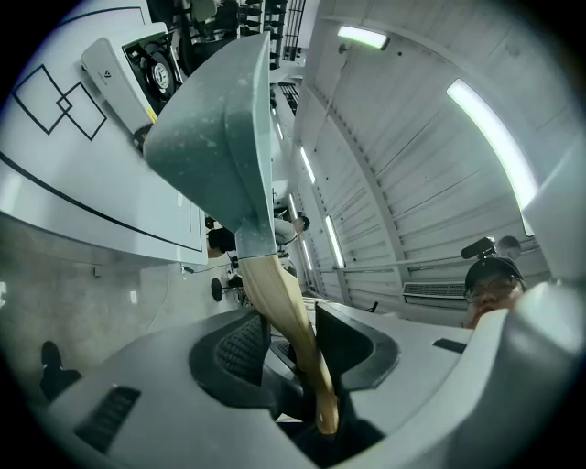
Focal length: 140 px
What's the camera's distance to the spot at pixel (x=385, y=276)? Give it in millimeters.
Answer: 2109 millimeters
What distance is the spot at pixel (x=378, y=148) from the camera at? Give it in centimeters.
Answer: 168.5 centimeters
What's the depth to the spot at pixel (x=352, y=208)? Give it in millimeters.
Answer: 2699 millimeters
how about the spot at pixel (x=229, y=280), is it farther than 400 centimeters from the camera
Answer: No
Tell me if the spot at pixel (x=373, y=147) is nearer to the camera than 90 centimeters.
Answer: No
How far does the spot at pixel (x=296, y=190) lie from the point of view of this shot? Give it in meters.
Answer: 4.662 meters
